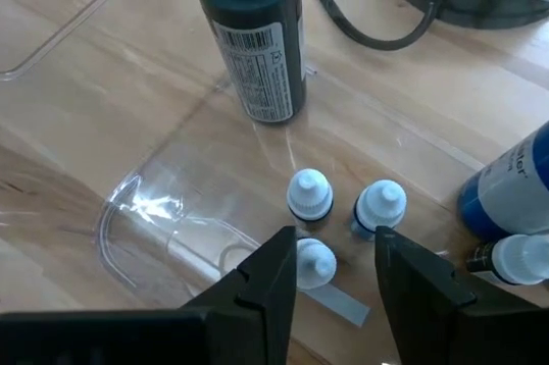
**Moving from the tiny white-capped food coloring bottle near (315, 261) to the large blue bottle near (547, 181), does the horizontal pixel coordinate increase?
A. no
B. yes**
B

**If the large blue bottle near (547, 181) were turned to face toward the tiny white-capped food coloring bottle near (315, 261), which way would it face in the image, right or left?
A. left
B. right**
A

